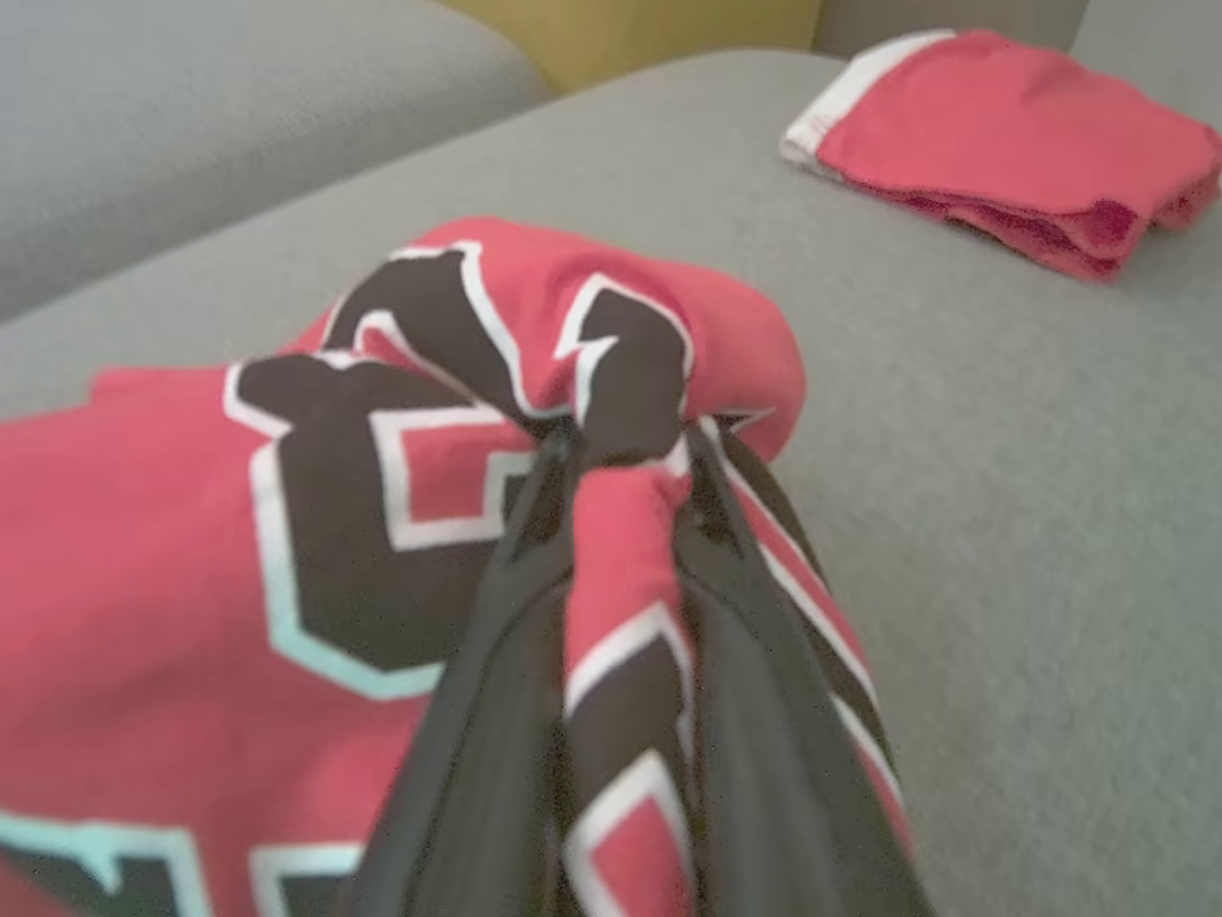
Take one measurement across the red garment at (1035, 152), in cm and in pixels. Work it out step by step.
Actual size: about 17.2 cm
Endpoints: (844, 73), (1195, 218)
Apparent size = sqrt((1195 - 844)^2 + (218 - 73)^2) = 380 px
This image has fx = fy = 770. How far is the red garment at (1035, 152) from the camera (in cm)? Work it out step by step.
Depth = focal length * actual size / apparent size = 770 * 17.2 / 380 = 34.9 cm
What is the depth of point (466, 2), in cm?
68.9
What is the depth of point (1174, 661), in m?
0.186
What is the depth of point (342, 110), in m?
0.496
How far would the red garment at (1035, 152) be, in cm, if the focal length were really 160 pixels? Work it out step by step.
Depth = focal length * actual size / apparent size = 160 * 17.2 / 380 = 7.2 cm
